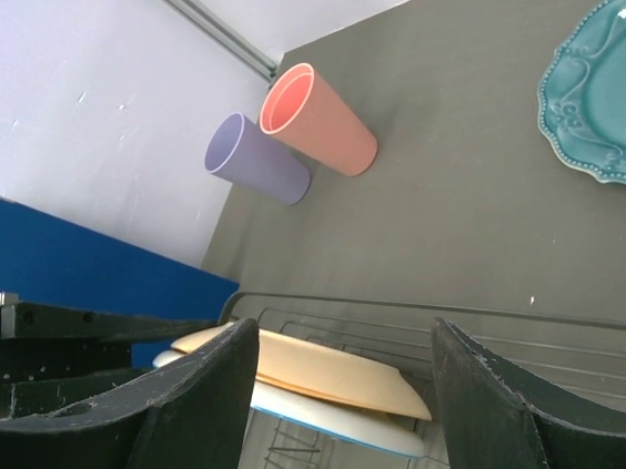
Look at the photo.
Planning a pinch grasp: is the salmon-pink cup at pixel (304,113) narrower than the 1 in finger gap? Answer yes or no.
no
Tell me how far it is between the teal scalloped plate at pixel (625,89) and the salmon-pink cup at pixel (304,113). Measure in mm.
about 291 mm
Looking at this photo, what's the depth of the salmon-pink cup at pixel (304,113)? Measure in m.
about 0.451 m
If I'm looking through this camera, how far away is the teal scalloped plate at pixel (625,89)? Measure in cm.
about 34.8 cm
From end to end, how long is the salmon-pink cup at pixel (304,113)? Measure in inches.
about 5.7 in
